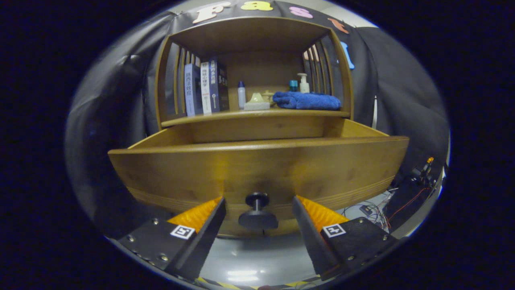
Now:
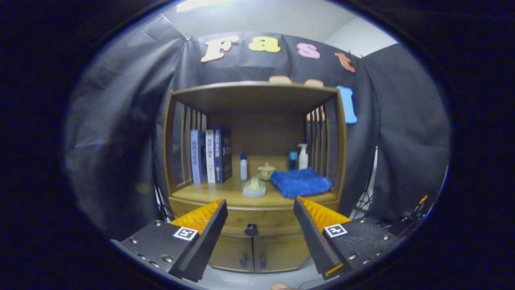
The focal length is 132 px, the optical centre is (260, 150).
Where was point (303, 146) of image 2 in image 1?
[303, 74]
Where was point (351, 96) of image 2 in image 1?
[346, 48]
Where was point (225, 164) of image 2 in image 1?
[222, 94]
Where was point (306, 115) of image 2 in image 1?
[303, 53]
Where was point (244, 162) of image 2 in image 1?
[242, 89]
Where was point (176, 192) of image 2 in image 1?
[167, 121]
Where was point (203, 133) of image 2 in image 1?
[198, 67]
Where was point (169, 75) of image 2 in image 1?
[161, 38]
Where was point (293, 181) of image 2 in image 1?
[299, 93]
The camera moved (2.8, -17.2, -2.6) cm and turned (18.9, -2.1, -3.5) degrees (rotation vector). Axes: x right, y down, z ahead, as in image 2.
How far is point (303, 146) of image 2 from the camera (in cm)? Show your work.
Match in image 1: (303, 74)
Lens distortion: too large to triangulate
Depth by eye ≈ 59.5 cm
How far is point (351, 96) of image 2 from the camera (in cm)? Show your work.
Match in image 1: (346, 48)
Lens distortion: too large to triangulate
Depth by eye ≈ 71.4 cm
